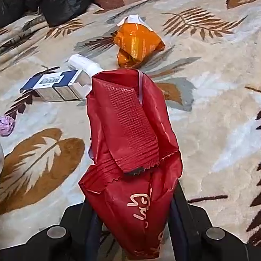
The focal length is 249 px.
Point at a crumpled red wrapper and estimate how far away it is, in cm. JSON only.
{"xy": [133, 157], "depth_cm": 10.8}
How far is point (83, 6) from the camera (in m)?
0.633
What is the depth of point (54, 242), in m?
0.072
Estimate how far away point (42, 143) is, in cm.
29.2
